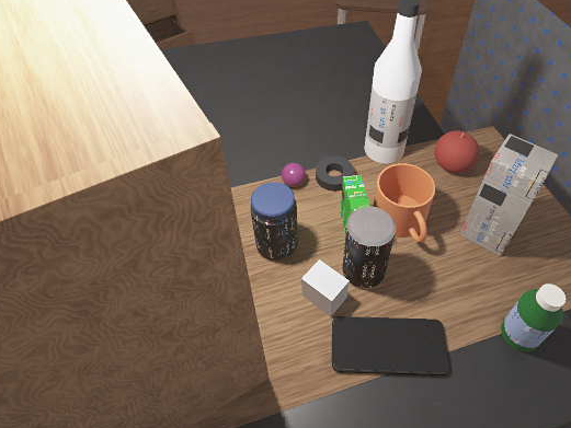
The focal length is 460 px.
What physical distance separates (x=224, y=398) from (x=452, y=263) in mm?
384

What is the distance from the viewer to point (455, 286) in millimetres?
682

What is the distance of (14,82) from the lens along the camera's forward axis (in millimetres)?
311

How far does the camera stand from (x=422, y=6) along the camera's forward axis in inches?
78.21

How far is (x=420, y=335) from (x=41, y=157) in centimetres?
52.7

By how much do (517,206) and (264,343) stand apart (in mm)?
399

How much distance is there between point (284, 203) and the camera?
64.1cm

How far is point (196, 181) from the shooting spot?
0.289 meters

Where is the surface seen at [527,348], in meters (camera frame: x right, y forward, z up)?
(0.327, 0.609, -0.181)

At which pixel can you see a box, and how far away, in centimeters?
[506,193], 61.4 centimeters

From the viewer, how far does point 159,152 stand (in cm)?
26.6

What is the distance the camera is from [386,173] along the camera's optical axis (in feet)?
2.398

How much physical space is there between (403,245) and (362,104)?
355 mm

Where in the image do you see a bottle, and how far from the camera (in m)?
(395, 89), 0.700 m

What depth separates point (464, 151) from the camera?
76.1cm

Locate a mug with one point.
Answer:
[406, 193]

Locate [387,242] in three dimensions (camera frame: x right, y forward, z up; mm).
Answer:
(135, 595, -37)
